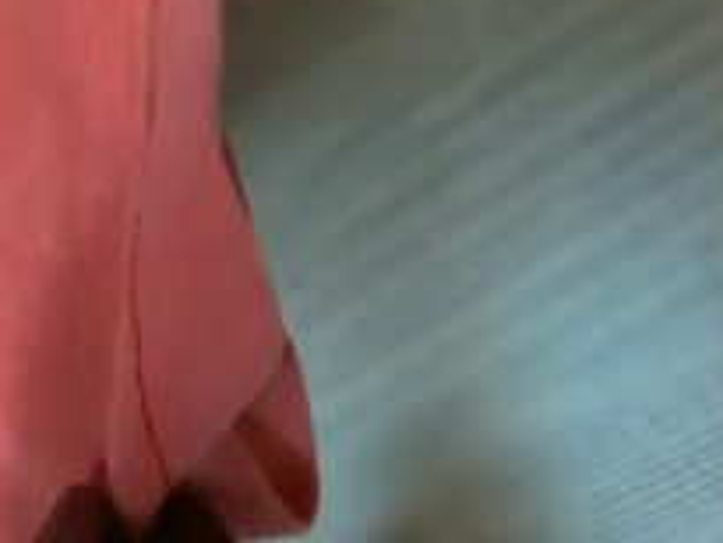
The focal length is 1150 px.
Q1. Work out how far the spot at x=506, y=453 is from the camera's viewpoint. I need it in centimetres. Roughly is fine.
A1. Roughly 34 cm from the viewpoint.

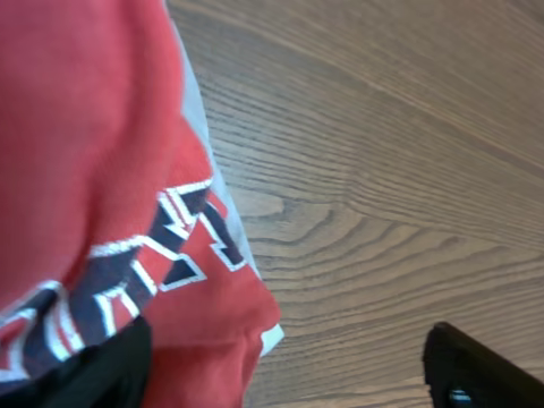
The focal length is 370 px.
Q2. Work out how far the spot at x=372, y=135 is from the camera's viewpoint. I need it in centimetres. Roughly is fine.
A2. Roughly 25 cm from the viewpoint.

